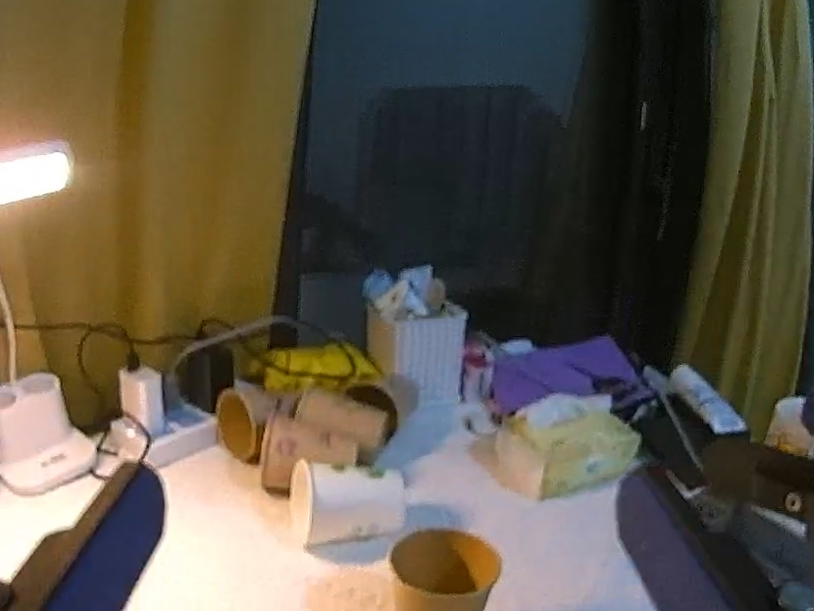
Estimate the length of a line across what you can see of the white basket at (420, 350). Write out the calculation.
Physical size ~ 11.1 cm
Edge pixels: (371, 355), (462, 353)
Size in the image = sqrt((462 - 371)**2 + (355 - 353)**2) = 91 px
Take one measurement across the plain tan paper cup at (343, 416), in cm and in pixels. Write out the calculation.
Physical size ~ 9.3 cm
Edge pixels: (304, 394), (384, 440)
Size in the image = sqrt((384 - 304)**2 + (440 - 394)**2) = 92 px
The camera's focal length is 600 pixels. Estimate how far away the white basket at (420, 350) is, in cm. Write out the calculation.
Distance = focal length * physical size / size in the image = 600 * 11.1 / 91 = 73.2 cm
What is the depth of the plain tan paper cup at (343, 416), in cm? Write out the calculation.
Distance = focal length * physical size / size in the image = 600 * 9.3 / 92 = 60.7 cm
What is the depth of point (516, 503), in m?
0.540
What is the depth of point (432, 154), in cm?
100.4
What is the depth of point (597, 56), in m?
1.218
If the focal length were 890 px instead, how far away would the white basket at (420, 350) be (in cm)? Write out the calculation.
Distance = focal length * physical size / size in the image = 890 * 11.1 / 91 = 108.6 cm
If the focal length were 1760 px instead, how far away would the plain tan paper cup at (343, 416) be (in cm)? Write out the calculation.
Distance = focal length * physical size / size in the image = 1760 * 9.3 / 92 = 177.9 cm
